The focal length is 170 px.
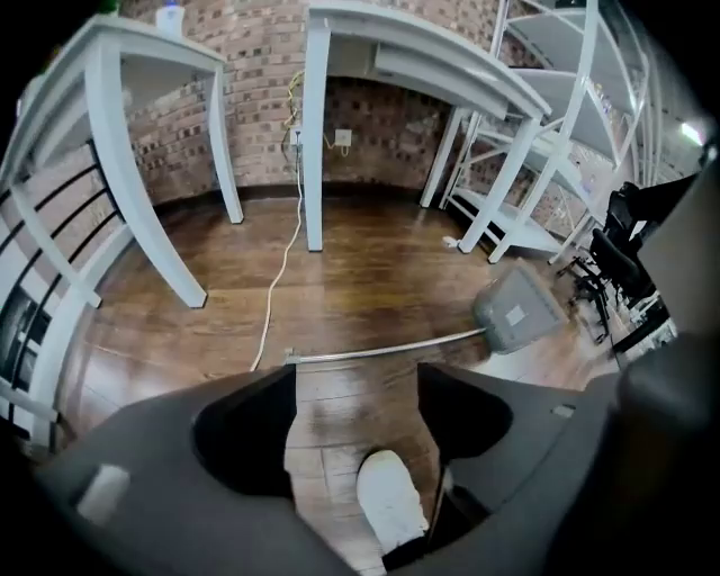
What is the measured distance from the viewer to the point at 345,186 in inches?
37.06

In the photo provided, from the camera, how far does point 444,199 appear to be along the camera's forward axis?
3.456ft

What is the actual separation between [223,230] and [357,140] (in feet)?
2.703

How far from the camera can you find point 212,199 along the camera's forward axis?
2.575 ft

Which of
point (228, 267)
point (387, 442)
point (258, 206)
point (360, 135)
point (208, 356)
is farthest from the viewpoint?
point (258, 206)

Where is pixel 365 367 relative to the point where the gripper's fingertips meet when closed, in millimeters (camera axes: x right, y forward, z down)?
(2, 272, 138)

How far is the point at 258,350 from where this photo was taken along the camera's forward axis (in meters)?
0.364

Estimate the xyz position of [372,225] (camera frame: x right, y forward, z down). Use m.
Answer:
(0.060, 0.808, -0.303)

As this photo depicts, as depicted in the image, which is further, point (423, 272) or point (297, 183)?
point (297, 183)

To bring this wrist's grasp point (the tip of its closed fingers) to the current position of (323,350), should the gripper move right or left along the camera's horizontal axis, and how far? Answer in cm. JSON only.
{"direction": "left", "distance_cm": 9.8}

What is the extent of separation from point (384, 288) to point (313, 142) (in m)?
0.468

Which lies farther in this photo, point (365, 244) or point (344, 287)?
point (365, 244)

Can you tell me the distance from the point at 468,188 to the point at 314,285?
131.2 centimetres

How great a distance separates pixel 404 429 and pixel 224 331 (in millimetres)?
502

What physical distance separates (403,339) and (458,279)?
387mm

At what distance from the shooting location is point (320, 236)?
0.583m

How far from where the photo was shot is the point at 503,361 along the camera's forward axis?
1.388 feet

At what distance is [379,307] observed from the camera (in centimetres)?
50.0

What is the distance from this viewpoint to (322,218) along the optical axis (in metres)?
0.791

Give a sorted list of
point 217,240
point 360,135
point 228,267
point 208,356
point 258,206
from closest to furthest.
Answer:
1. point 208,356
2. point 228,267
3. point 217,240
4. point 360,135
5. point 258,206

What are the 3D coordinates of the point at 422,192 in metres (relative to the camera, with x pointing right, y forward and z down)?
(0.423, 1.042, -0.646)

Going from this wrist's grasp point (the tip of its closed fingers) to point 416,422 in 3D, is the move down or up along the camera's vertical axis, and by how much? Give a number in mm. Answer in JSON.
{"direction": "down", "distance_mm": 249}

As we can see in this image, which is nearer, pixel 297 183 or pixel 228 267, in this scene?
pixel 228 267

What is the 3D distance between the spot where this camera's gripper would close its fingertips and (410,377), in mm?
335

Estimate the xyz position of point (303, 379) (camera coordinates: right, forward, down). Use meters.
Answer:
(-0.128, 0.341, 0.207)

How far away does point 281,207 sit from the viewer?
2.725ft

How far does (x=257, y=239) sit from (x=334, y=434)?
72.5 centimetres
